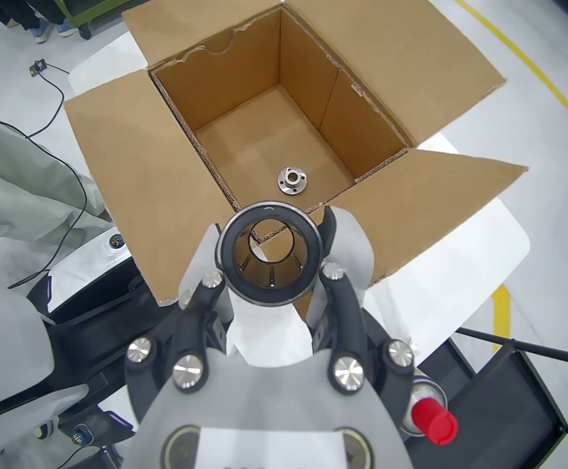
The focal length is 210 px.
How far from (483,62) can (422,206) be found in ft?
0.69

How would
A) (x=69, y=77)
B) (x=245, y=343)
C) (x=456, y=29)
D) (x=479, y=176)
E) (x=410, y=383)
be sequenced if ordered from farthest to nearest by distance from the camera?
(x=69, y=77) → (x=245, y=343) → (x=456, y=29) → (x=479, y=176) → (x=410, y=383)

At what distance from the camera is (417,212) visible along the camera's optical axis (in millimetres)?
171

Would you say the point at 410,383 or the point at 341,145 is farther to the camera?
the point at 341,145

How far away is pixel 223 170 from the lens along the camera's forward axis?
42.3 centimetres

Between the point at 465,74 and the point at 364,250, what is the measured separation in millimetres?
293

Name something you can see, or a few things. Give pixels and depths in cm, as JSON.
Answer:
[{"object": "spray can", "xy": [428, 419], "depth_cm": 18.5}, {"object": "box", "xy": [306, 66], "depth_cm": 34.5}, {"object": "short metal sleeve", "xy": [270, 276], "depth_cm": 12.1}]

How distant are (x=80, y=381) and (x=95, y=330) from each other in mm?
139

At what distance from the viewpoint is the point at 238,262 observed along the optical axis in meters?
0.10

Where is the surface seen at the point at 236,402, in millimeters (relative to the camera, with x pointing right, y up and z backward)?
(-9, -42, -50)

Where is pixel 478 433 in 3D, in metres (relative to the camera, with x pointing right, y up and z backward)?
(0.583, -0.584, -0.507)

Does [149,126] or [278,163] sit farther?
[278,163]

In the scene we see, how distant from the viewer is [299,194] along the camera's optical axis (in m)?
0.41

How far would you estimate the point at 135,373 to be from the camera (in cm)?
6.5

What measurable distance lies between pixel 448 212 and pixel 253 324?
1.136 ft

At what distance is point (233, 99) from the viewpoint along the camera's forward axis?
41.9 centimetres

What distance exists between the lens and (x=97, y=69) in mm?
475

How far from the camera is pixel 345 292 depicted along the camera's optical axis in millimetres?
77
